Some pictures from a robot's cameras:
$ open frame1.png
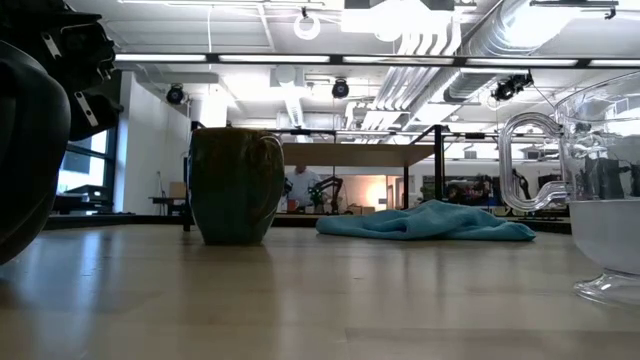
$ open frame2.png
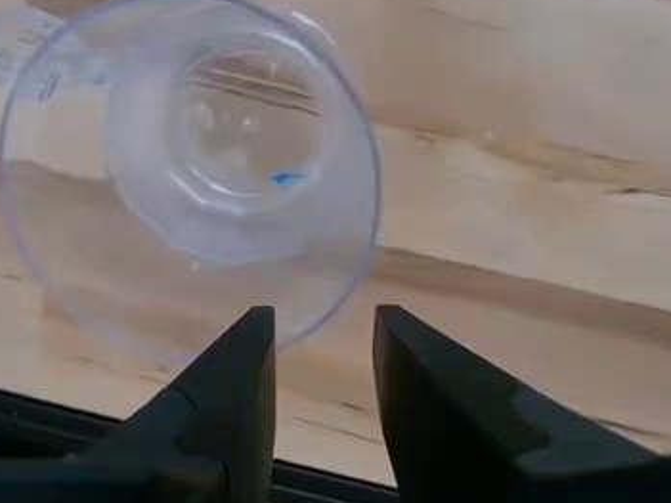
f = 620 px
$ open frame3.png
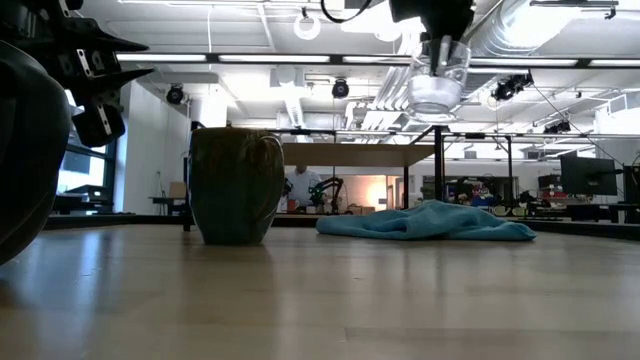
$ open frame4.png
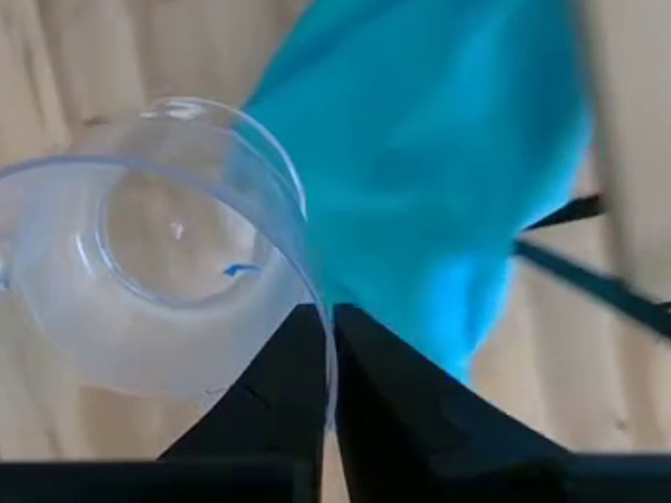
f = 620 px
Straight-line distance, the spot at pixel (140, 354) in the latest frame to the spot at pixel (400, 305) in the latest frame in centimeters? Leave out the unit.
16.7

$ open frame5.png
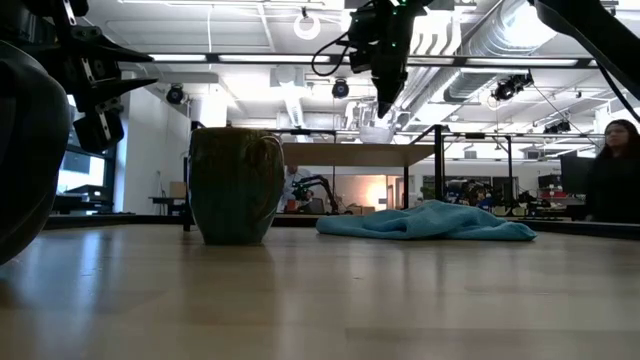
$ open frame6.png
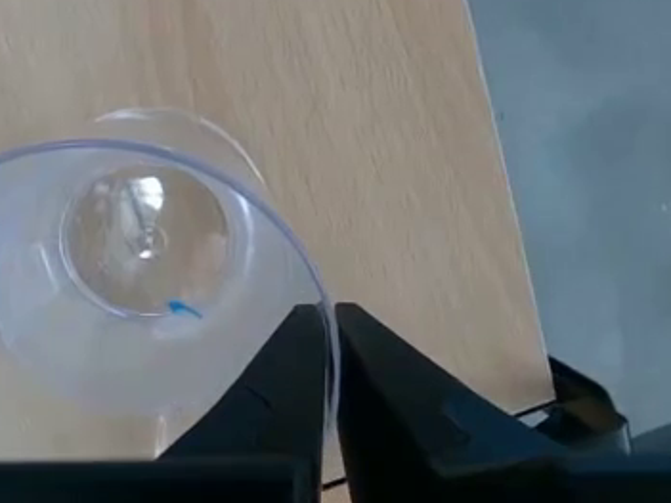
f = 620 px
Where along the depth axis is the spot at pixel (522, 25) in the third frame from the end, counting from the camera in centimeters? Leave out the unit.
29.6

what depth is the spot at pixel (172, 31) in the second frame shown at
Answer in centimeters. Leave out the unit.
18.1

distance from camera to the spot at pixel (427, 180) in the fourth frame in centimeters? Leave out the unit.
30.4

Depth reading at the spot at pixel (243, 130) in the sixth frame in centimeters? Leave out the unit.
17.2

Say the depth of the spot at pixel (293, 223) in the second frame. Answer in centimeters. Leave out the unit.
20.4

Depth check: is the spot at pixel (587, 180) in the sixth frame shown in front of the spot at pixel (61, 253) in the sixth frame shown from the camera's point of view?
No.

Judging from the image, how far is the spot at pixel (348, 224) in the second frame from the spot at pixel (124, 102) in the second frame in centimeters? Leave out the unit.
8.1

